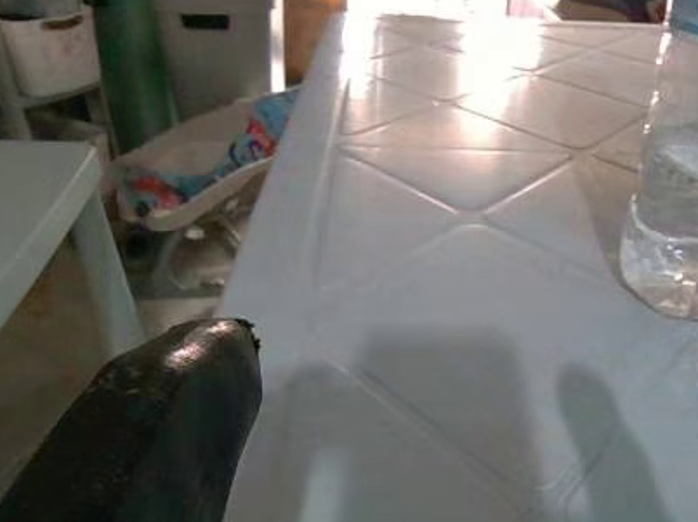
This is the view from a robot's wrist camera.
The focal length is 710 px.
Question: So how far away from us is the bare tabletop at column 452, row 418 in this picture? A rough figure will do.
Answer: 18 cm.

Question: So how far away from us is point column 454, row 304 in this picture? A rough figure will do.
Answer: 23 cm.

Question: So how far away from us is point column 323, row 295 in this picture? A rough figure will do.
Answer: 24 cm.

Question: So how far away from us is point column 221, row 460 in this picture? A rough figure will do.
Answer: 9 cm.

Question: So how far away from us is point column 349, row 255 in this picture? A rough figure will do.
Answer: 26 cm.

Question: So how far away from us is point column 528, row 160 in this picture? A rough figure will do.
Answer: 35 cm.

